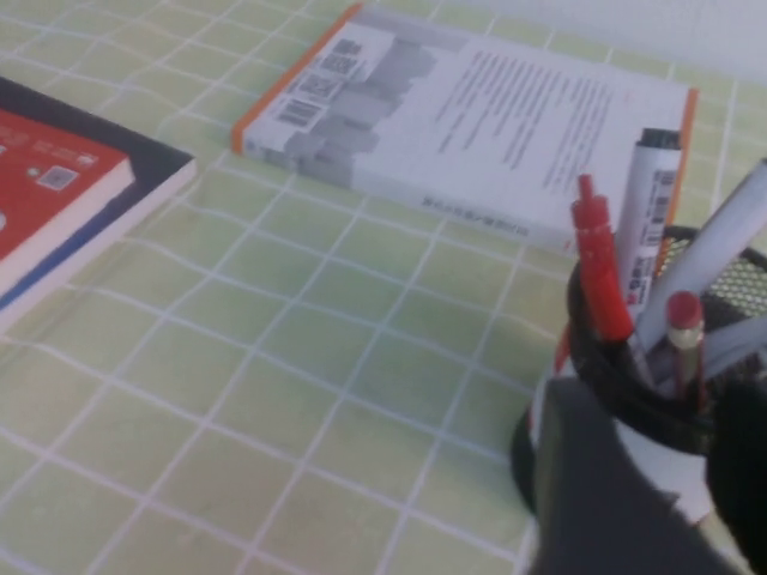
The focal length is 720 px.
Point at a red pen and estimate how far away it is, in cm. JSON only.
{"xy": [599, 276], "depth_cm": 22.9}
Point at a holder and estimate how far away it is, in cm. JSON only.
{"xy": [635, 400], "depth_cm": 22.5}
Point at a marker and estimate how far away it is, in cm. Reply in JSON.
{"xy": [648, 204], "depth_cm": 24.8}
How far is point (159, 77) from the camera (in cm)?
50.1
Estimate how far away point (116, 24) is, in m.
0.55
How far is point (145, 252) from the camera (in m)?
0.38
